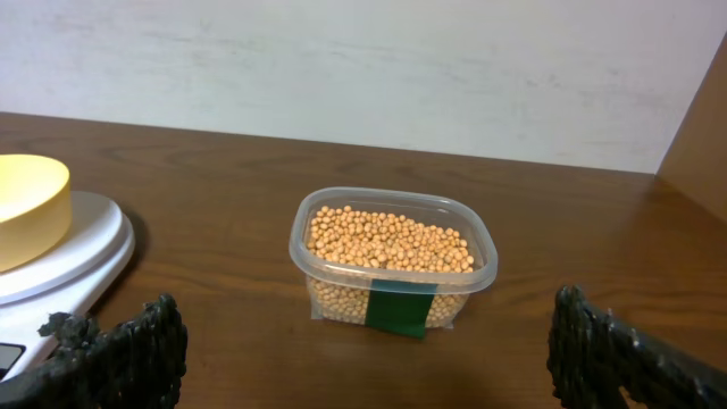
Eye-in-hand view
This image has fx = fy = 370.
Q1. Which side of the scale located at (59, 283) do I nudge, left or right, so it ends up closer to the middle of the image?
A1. Left.

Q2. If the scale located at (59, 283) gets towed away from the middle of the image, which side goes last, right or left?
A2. Right.

